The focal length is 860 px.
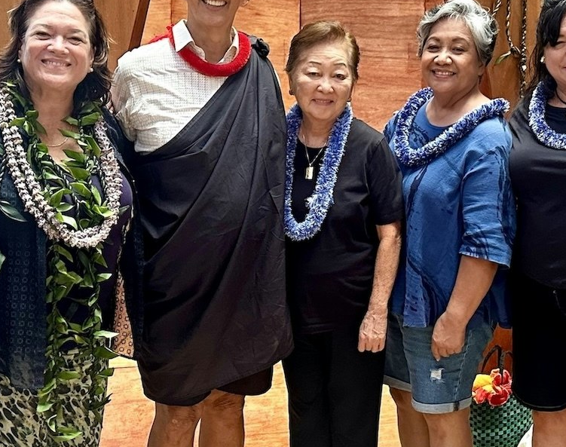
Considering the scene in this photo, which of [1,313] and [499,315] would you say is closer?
[1,313]

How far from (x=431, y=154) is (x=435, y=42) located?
288 mm

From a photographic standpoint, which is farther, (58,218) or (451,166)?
(451,166)

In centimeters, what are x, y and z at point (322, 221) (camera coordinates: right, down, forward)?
(10, -1, 213)

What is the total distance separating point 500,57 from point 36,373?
2019 mm

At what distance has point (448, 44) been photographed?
217 cm

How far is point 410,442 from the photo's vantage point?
8.05 feet

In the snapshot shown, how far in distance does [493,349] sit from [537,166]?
3.99ft

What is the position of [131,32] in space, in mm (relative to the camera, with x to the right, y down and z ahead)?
(-507, -645, 2910)

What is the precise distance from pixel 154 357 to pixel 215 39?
30.5 inches

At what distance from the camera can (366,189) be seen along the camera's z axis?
2174 mm

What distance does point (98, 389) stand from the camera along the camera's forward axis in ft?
6.66

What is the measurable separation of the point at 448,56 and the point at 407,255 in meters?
0.52

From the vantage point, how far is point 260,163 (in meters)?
2.06

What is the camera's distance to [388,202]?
219 centimetres

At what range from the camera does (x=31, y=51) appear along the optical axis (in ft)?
6.11

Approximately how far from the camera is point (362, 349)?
220 centimetres

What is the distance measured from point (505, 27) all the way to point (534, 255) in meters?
1.28

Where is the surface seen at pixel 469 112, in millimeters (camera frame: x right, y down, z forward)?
(478, -284, 2182)

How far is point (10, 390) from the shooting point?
6.30ft
